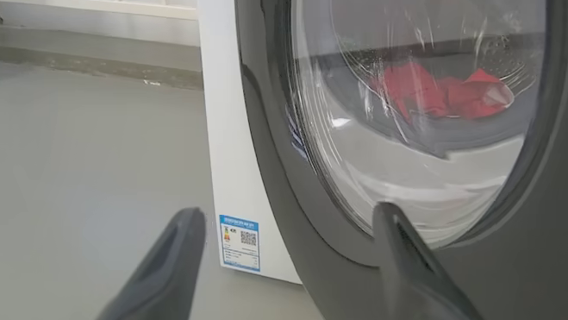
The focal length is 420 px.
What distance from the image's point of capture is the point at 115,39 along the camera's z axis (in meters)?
1.397

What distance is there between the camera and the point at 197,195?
86.4 centimetres

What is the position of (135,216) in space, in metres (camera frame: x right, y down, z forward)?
(-0.281, 0.107, 0.816)

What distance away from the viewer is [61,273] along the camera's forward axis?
685 millimetres

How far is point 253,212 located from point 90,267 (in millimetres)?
301

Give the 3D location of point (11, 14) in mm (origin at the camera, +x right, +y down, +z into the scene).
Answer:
(-924, -493, 1423)

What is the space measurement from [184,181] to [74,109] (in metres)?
0.481

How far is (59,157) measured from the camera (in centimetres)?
98.0

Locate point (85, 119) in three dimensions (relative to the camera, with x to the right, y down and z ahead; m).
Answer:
(-0.523, -0.106, 1.124)

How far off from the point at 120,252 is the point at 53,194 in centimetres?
24.9

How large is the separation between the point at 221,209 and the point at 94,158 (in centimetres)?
50.6

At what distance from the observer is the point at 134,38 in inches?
54.28

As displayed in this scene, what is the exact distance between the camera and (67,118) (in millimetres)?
1126

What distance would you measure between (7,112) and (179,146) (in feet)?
1.775

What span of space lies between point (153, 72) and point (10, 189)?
21.23 inches

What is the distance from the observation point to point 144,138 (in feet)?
3.489

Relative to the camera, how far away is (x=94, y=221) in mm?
799

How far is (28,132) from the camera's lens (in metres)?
1.087
